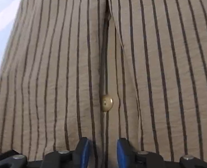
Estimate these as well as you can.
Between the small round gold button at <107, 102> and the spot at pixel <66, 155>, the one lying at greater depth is the small round gold button at <107, 102>.
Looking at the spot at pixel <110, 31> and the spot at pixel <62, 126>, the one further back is the spot at pixel <110, 31>.
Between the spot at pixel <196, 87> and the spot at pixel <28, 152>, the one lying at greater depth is the spot at pixel <28, 152>.
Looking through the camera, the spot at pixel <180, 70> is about 12.2 cm away.
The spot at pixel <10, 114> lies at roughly 16.0 cm from the camera.
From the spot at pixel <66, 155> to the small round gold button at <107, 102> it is 5.6 cm.
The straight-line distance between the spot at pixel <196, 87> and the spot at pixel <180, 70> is 1.4 cm.
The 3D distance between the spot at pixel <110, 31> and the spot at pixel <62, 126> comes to 8.6 cm.
